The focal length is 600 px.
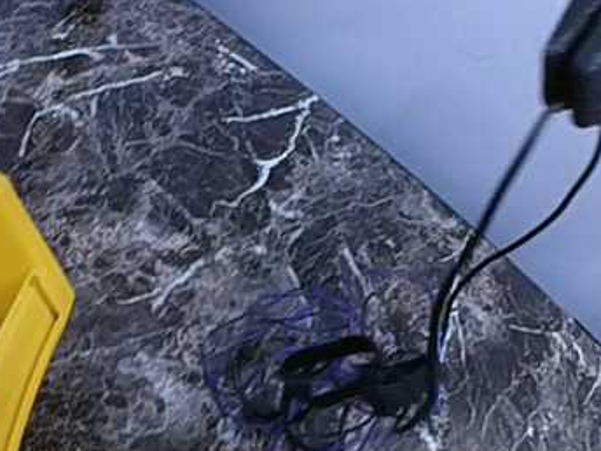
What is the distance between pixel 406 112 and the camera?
0.559 metres

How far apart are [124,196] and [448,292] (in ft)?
0.743

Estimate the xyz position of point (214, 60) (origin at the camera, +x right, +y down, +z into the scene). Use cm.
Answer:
(-7.0, -13.3, 46.9)

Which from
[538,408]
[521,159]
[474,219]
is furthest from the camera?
[474,219]

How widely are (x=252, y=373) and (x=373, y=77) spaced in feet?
1.155

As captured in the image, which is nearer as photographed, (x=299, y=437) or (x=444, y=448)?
(x=299, y=437)

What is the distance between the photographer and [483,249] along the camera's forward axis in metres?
0.484

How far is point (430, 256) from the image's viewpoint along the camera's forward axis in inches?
17.22

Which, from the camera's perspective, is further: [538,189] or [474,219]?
[474,219]

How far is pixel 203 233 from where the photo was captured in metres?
0.340

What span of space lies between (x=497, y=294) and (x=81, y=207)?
313 mm

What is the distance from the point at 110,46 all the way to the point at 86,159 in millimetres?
128

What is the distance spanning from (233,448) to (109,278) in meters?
0.103

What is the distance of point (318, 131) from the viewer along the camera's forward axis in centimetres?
47.4

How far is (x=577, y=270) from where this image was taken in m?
0.547

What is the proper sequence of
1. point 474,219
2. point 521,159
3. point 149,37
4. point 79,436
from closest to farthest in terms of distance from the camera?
point 79,436, point 149,37, point 521,159, point 474,219

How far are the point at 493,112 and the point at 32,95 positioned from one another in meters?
0.384

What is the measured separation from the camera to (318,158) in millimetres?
449

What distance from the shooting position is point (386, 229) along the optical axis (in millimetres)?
433

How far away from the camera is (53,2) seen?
1.378 feet

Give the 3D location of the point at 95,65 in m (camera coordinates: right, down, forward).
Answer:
(-0.142, -0.112, 0.392)

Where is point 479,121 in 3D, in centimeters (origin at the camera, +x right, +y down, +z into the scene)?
(16.3, -9.7, 53.0)

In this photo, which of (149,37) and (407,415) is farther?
(149,37)
